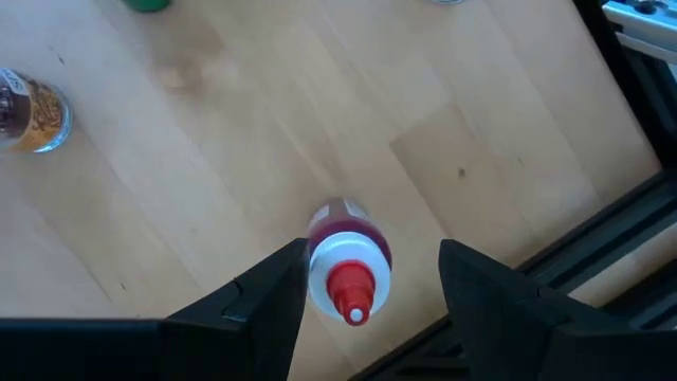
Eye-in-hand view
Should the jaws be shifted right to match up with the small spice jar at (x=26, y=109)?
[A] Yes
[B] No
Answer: [B] No
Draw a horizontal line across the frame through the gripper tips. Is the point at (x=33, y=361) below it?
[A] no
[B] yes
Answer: [B] yes
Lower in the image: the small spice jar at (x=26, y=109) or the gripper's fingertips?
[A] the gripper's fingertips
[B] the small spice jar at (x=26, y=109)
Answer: [A] the gripper's fingertips
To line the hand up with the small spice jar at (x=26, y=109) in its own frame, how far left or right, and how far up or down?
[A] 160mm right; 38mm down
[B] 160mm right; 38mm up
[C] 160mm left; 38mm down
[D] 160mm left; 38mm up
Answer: [D] 160mm left; 38mm up
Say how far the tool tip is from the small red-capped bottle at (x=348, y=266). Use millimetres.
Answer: 10mm
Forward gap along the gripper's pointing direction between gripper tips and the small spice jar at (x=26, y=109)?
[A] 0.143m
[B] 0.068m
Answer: [B] 0.068m
